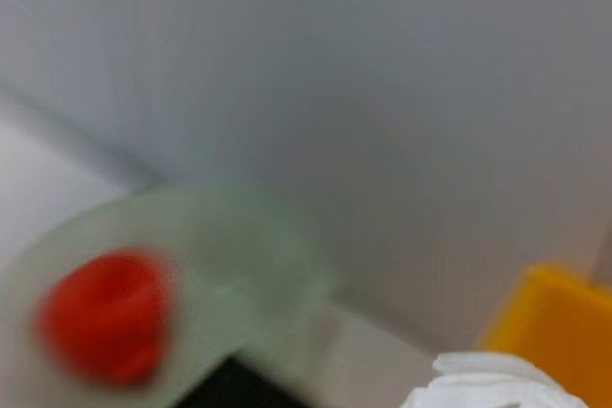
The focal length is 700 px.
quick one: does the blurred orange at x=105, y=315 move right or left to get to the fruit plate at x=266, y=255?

right

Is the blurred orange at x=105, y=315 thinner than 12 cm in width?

Yep.

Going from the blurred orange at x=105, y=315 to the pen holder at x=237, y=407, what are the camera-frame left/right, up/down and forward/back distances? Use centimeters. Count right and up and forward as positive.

[9.9, -1.9, -11.0]

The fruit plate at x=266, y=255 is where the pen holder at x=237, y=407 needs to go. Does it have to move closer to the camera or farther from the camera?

farther

